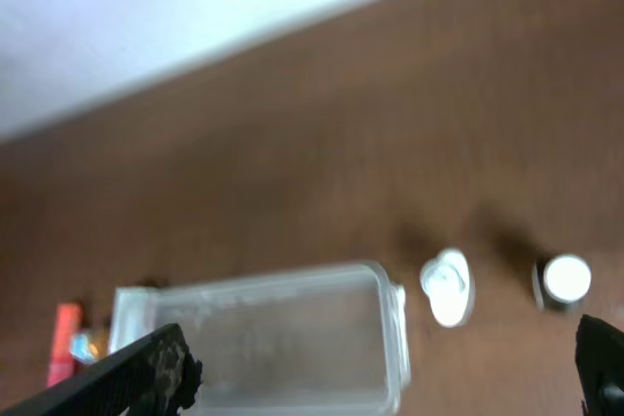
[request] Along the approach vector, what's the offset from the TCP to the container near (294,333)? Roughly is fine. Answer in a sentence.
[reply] Counting only the direction the gripper points, the container near (294,333) is ahead of the jaw tips by 28 centimetres.
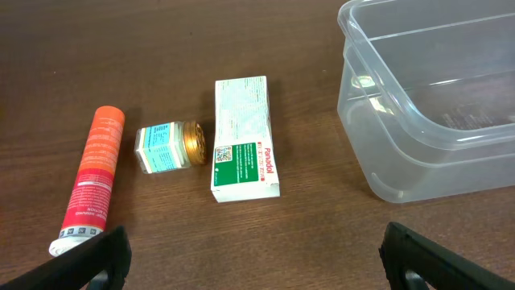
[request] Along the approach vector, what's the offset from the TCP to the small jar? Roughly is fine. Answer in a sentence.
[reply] Counting only the direction the gripper points, the small jar is ahead of the jaw tips by 12 centimetres.
